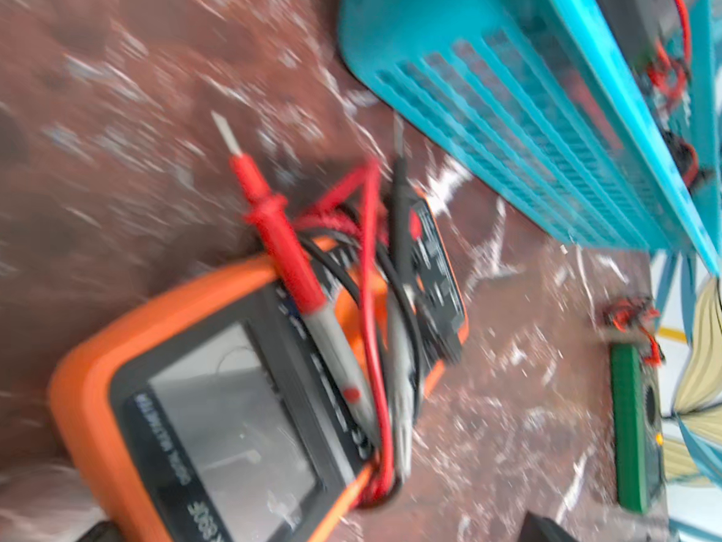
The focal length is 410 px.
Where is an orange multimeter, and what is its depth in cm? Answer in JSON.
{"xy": [220, 446], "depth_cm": 10.5}
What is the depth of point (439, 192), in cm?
25.5
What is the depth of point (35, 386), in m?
0.114
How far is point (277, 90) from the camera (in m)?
0.177
